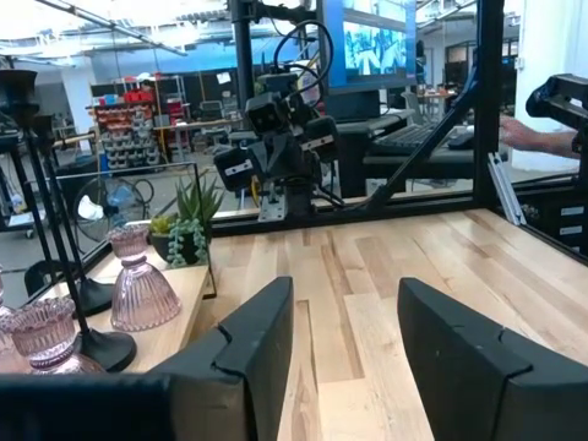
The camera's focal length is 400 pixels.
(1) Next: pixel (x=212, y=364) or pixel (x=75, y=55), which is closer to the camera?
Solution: pixel (x=212, y=364)
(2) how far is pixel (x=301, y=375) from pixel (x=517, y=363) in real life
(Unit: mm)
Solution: 274
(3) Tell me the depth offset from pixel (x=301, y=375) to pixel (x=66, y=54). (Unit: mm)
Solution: 3229
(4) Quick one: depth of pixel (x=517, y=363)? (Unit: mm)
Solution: 60
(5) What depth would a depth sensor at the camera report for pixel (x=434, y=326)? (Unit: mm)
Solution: 81
